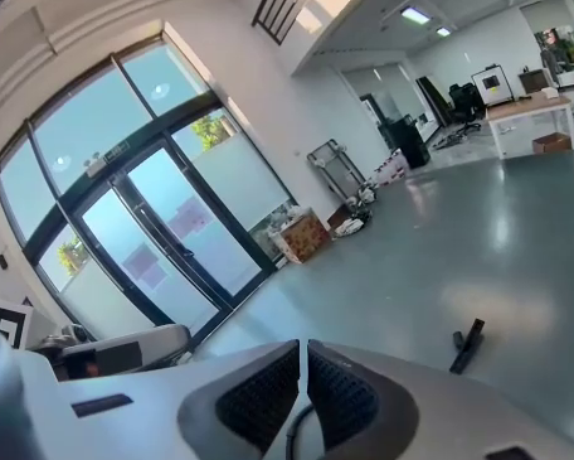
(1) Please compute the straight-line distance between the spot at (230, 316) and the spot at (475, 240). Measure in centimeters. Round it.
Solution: 275 cm
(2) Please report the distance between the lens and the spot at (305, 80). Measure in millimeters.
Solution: 2809 mm
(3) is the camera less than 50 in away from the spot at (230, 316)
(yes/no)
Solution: no
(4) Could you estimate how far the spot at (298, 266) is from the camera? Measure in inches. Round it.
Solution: 94 in
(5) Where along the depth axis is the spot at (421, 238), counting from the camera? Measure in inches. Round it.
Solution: 52 in
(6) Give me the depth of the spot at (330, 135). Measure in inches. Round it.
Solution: 116 in
